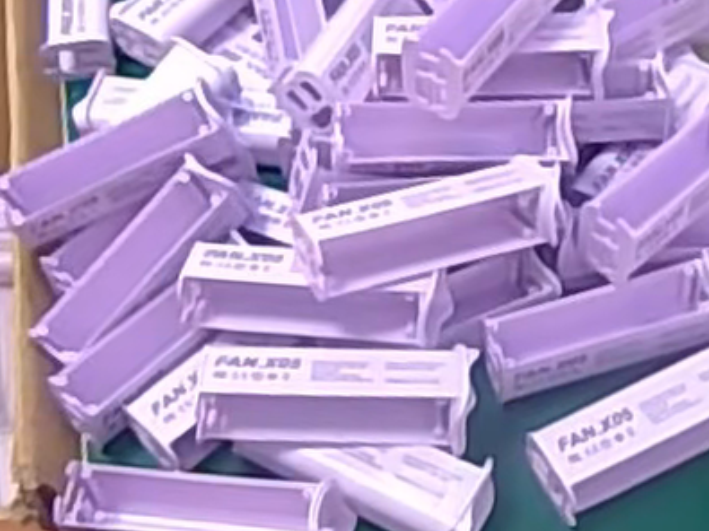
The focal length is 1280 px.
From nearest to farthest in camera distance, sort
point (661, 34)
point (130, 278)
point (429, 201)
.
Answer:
point (429, 201) → point (130, 278) → point (661, 34)

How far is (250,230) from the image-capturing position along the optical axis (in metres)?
0.55

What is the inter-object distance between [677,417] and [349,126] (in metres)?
0.18

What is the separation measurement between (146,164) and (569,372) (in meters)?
0.20

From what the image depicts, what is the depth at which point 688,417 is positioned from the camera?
0.48 metres

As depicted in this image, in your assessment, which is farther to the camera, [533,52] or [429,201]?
[533,52]

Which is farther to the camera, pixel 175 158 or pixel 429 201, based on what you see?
pixel 175 158

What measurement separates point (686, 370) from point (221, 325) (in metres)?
0.18

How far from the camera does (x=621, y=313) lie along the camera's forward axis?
1.671 ft

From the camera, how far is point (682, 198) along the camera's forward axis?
1.670ft

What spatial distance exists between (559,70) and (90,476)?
25.2 cm

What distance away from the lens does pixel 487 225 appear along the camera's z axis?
19.85 inches

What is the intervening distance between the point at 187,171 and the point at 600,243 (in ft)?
0.57

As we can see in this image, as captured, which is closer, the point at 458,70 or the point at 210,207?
the point at 458,70

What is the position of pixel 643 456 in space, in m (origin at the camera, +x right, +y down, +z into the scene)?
(0.111, 0.073, 0.488)

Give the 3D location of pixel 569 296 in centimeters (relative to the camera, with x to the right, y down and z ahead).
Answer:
(8.7, 1.3, 51.2)

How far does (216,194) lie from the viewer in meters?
0.54

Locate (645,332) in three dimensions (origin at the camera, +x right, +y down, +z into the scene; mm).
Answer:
(116, 27, 505)

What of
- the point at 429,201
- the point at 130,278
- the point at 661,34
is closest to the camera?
the point at 429,201

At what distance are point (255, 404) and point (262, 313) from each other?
0.04 m

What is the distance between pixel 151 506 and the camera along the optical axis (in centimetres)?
49.3

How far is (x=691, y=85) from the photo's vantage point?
0.59 metres

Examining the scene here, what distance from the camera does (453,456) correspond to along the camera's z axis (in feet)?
1.55
